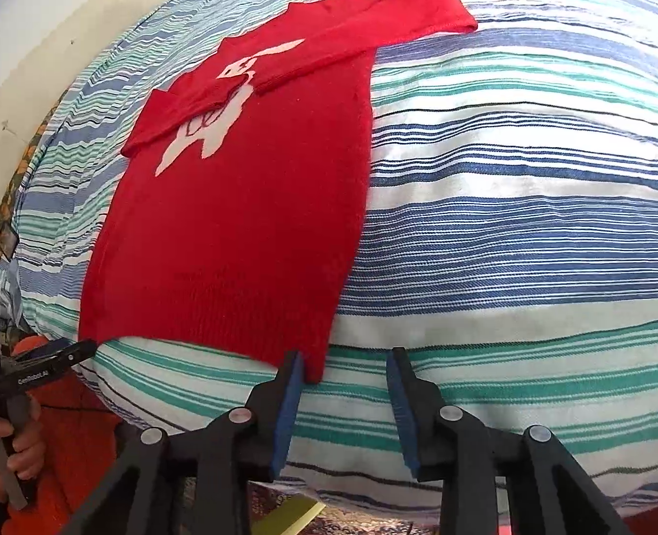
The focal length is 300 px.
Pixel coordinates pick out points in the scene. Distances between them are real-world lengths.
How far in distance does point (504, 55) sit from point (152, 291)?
31.5 cm

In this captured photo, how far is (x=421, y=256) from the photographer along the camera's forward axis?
122mm

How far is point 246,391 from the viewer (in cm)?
12.5

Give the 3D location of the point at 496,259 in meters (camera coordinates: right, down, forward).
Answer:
(0.067, -0.004, 0.108)

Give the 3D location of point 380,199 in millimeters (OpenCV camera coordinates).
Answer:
(25, -33, 145)

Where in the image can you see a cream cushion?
(20, 114)

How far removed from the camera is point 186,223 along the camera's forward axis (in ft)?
0.681

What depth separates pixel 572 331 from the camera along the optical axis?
81mm

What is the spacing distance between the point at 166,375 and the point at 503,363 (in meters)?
0.175

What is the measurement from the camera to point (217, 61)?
1.237 feet

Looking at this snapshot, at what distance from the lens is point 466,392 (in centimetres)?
8.9

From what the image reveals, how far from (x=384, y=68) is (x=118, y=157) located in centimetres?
47.2

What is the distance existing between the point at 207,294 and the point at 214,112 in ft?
0.744

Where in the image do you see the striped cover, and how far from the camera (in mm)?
(534, 237), 104 mm

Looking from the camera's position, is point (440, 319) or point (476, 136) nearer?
point (440, 319)

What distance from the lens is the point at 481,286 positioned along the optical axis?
106 millimetres

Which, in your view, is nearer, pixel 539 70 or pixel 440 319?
pixel 440 319

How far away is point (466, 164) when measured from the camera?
5.24 inches

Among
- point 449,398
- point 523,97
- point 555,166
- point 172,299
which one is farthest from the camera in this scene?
point 172,299
